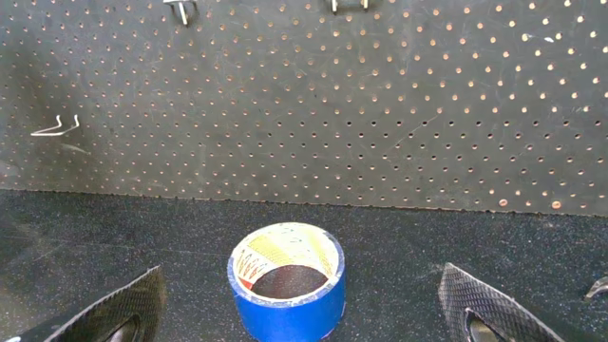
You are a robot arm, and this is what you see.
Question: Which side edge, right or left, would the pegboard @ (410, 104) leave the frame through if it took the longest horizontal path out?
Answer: left

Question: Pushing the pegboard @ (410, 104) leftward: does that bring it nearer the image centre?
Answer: yes

